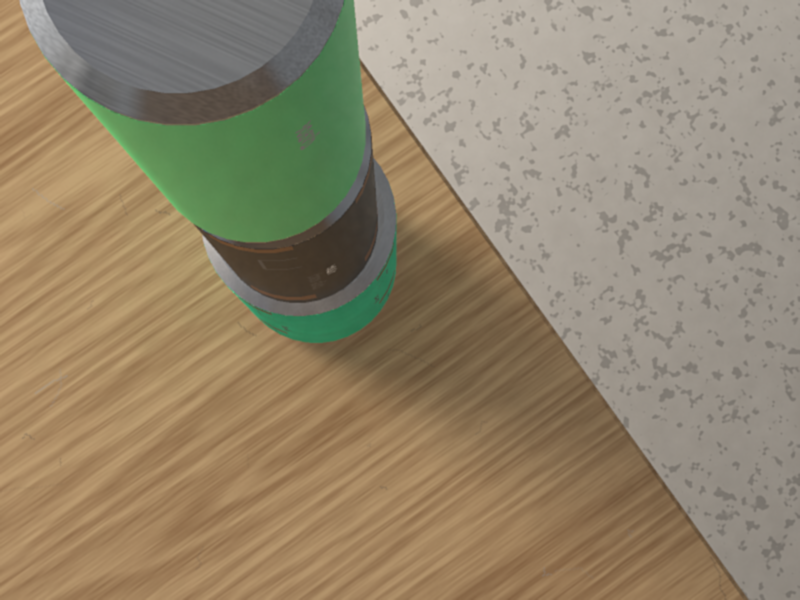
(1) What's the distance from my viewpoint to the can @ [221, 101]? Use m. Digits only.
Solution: 0.232
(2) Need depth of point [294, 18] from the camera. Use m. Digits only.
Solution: 0.232
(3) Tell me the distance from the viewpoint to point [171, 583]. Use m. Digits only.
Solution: 0.606
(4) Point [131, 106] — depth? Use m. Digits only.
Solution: 0.233
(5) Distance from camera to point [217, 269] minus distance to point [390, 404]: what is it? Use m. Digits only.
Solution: -0.114
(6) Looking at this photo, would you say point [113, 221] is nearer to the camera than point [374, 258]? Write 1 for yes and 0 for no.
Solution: 0
